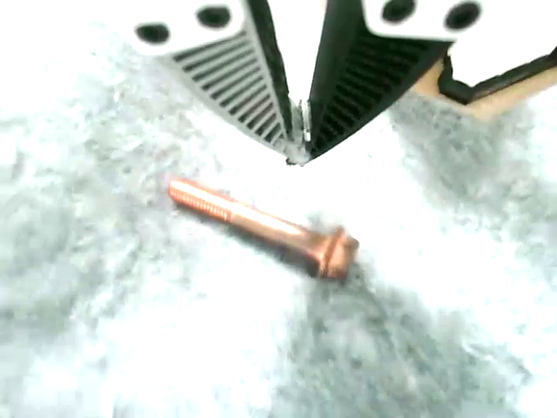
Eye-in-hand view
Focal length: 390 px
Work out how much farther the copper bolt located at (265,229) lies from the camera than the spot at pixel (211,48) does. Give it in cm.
5.5cm
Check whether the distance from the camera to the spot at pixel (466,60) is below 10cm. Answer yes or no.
No
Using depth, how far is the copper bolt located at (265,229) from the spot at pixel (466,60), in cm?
10.7cm
